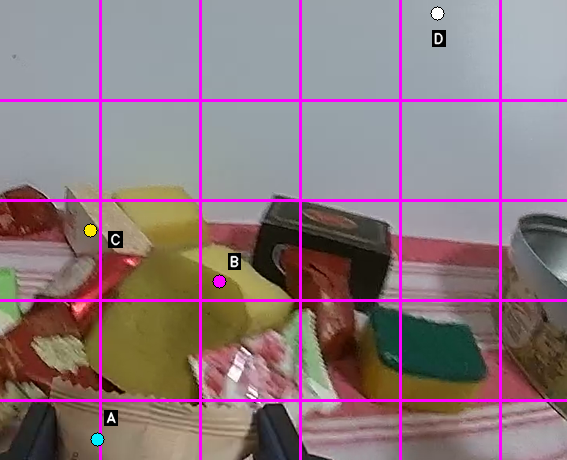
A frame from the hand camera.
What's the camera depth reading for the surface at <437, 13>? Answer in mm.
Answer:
about 382 millimetres
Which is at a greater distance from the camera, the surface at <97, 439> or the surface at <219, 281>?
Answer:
the surface at <219, 281>
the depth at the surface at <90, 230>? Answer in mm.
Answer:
about 286 millimetres
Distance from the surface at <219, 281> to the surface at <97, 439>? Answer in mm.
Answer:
about 127 millimetres
